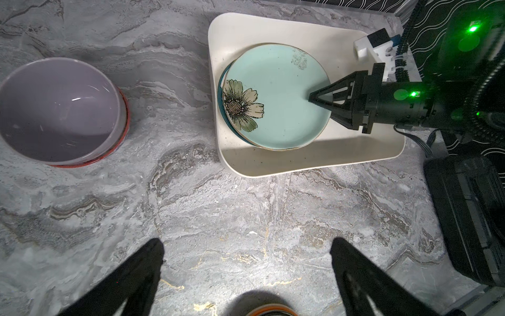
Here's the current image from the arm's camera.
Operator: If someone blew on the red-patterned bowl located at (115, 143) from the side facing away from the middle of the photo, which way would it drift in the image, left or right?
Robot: right
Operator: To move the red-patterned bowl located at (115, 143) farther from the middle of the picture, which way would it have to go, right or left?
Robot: left
